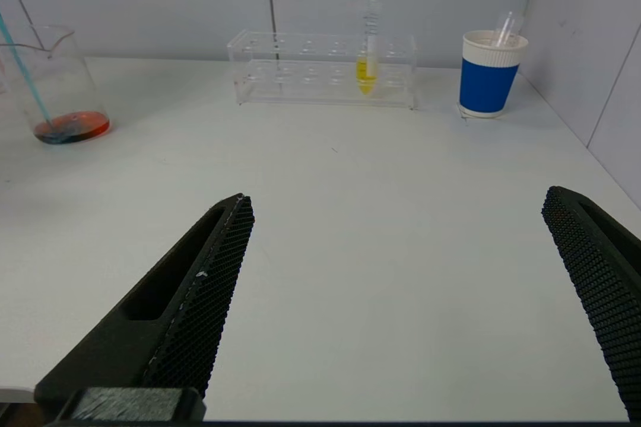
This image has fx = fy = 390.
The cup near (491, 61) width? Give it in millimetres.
About 64 mm
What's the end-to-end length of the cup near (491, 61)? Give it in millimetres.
About 108 mm
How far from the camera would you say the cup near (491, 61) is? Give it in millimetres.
About 450 mm
